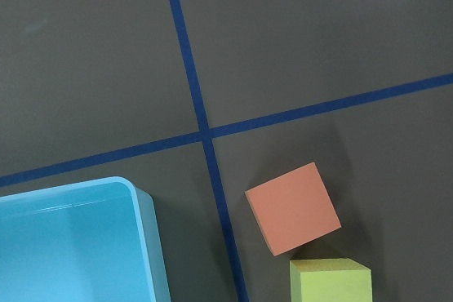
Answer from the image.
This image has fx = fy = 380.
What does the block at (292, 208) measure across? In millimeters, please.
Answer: Something like 64 mm.
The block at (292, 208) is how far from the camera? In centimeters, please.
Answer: Looks like 32.3 cm.
